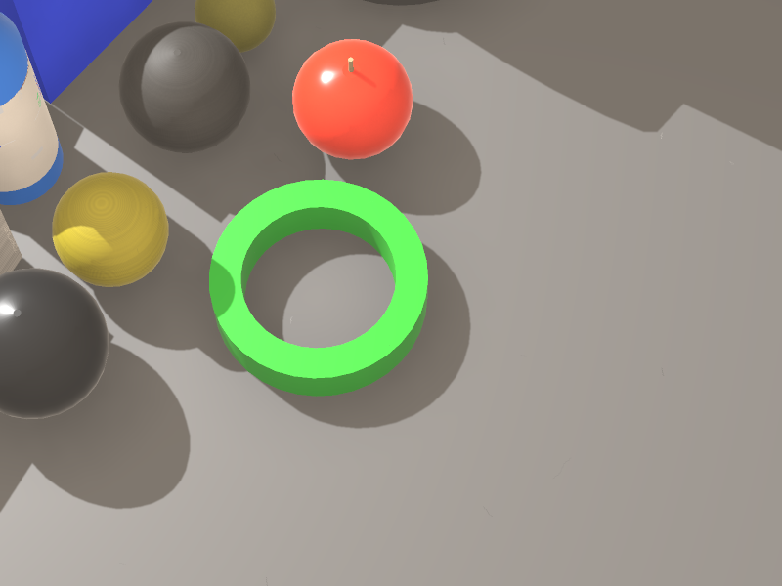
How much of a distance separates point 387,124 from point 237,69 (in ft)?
0.262

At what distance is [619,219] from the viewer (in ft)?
2.871

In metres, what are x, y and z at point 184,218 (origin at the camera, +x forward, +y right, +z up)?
(0.876, -0.106, 0.038)

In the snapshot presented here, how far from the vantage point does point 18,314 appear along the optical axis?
0.776m

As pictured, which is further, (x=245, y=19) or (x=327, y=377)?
(x=245, y=19)

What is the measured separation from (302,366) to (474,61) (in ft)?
0.676

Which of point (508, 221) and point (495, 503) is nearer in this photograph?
point (495, 503)

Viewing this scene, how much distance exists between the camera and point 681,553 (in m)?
0.803

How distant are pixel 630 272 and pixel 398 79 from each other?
0.152m

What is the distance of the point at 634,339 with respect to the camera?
84.8 centimetres

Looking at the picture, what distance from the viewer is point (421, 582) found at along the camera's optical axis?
2.617 ft

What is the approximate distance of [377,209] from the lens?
0.851 m

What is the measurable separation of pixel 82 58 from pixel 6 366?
0.204 metres

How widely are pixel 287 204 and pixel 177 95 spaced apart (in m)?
0.076

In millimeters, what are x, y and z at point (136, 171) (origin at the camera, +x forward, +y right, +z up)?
(888, -132, 63)

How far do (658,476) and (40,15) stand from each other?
37.7 cm

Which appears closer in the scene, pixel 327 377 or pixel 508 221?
pixel 327 377

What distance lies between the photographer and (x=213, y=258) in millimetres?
840

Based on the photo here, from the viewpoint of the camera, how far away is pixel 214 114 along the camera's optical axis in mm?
846

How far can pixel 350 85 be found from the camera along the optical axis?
844mm

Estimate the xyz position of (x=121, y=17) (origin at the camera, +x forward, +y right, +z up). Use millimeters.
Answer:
(913, -144, 147)
